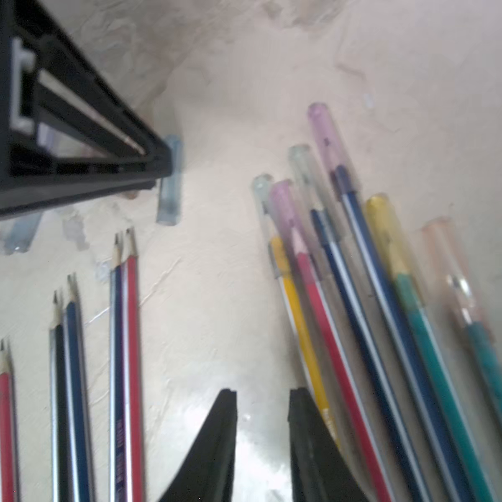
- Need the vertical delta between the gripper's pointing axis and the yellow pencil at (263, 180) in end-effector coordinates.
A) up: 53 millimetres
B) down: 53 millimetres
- A)
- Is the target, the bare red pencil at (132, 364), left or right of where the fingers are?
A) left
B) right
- A)
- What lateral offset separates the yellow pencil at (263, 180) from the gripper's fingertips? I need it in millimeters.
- left: 1 millimetre
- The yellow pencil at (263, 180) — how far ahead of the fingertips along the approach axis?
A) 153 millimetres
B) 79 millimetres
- B)
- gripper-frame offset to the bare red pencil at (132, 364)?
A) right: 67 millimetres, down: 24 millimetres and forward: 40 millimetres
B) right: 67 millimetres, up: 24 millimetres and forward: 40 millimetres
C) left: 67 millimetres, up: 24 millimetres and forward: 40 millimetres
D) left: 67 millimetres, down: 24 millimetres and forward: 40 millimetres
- D)
